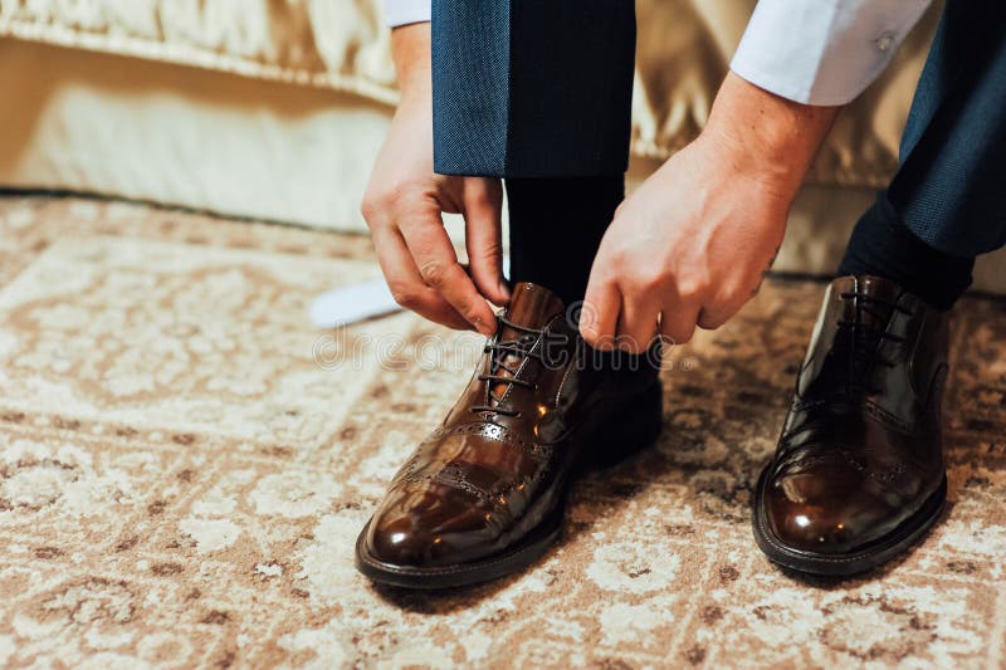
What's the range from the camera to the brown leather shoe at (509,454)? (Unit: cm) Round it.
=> 95 centimeters.
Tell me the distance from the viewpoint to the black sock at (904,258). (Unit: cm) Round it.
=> 101 centimeters.
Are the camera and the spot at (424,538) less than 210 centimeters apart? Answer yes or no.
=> Yes.
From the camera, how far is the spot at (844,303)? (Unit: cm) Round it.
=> 101 centimeters.
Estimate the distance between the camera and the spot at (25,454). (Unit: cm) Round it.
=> 105 centimeters.
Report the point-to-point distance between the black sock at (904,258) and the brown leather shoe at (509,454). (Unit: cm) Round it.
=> 28 centimeters.
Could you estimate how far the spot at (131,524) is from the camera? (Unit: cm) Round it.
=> 98 centimeters.
